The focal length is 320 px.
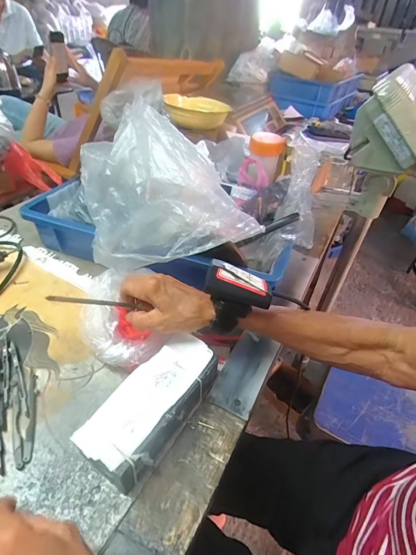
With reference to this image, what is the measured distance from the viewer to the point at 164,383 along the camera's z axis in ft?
1.091

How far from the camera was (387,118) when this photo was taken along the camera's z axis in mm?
487

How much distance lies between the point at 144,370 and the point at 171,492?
0.380 feet

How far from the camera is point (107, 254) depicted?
1.431 ft

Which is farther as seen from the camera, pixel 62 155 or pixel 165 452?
pixel 62 155

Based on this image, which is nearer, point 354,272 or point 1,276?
point 1,276

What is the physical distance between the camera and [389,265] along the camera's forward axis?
5.522 feet

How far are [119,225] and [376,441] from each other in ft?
2.903

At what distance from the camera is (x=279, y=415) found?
40.14 inches

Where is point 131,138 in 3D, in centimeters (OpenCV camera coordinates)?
(-9.2, -16.6, 38.4)

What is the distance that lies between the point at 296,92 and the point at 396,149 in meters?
0.914

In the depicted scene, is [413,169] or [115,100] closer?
[413,169]

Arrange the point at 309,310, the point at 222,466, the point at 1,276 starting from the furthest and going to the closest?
the point at 1,276 > the point at 309,310 > the point at 222,466

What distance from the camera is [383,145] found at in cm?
52.2

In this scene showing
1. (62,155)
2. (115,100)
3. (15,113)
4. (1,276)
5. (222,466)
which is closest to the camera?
(222,466)

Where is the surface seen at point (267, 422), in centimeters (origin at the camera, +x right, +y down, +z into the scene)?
(18.5, 45.5, 100.2)

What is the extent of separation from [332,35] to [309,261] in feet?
5.284

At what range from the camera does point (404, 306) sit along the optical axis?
1.409 m

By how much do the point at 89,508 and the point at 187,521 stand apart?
0.088 metres

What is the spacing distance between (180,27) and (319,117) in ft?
2.121

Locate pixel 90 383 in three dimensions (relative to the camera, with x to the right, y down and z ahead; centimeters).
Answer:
(-13.8, 12.5, 37.6)

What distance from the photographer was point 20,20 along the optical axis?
2.074 meters

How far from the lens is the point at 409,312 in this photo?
138.9cm
